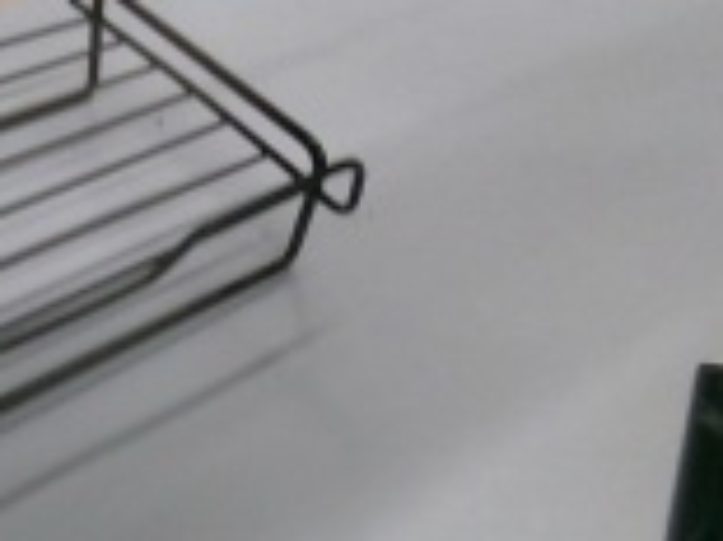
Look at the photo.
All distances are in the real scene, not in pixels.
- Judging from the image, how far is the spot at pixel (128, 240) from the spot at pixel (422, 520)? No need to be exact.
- Somewhere around 0.12 m.
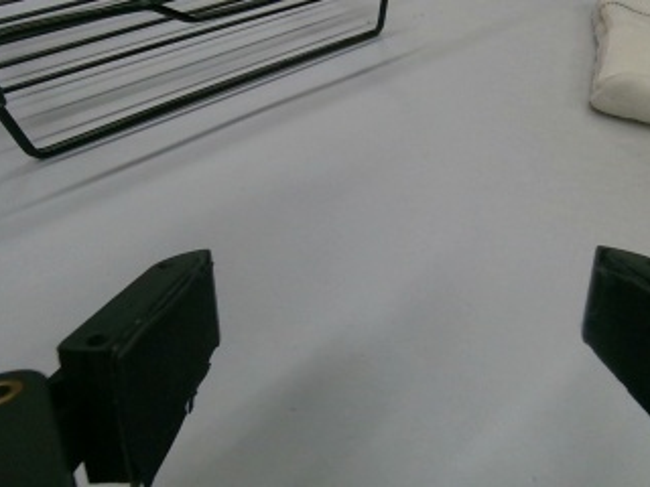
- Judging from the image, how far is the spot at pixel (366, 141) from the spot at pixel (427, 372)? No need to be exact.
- Somewhere around 0.11 m.
